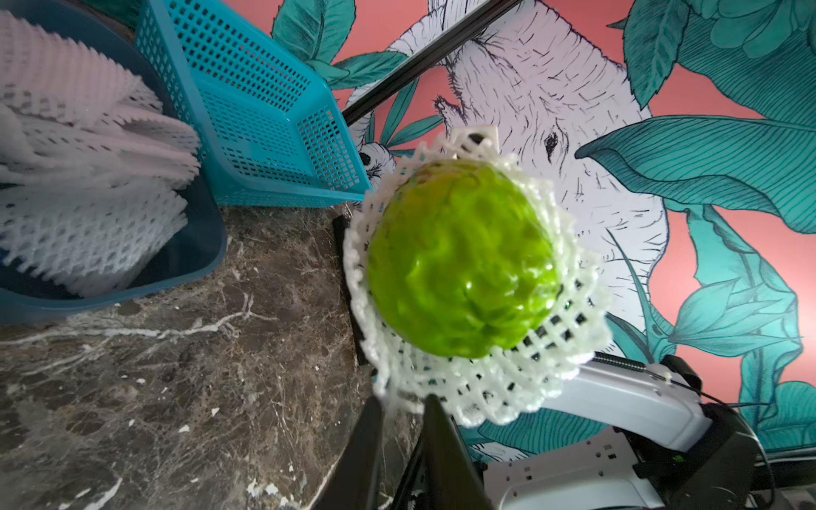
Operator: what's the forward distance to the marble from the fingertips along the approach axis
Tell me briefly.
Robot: 116 mm along the approach axis.
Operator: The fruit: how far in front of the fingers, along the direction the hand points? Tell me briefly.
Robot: Around 12 mm to go.
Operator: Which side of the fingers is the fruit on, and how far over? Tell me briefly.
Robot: Estimate: 19 mm to the right.
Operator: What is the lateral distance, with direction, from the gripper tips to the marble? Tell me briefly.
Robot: 198 mm to the left, approximately.
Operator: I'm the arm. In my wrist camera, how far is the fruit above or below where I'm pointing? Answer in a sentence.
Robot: You need 41 mm up.
